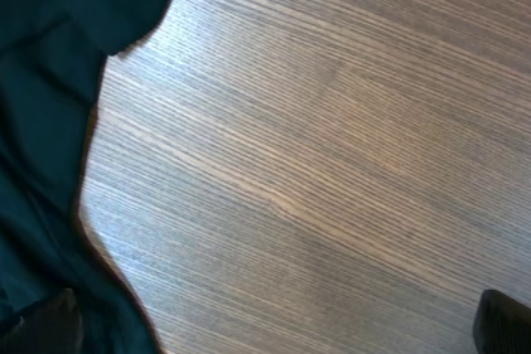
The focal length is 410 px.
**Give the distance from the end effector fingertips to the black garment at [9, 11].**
about 24.6 cm

